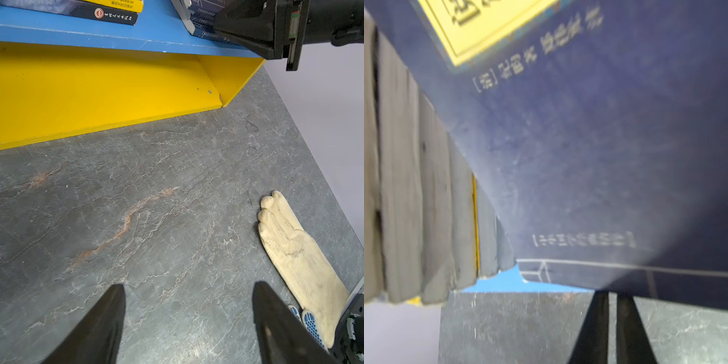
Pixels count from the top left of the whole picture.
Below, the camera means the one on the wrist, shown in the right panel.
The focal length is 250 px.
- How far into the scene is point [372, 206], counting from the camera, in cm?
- 14.7cm
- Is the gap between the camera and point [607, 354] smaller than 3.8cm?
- no
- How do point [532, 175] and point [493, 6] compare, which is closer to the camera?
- point [493, 6]
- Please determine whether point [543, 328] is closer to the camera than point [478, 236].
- no
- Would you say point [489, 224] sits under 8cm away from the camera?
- no
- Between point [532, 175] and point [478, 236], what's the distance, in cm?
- 9.4cm
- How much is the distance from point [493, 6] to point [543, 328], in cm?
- 39.7cm
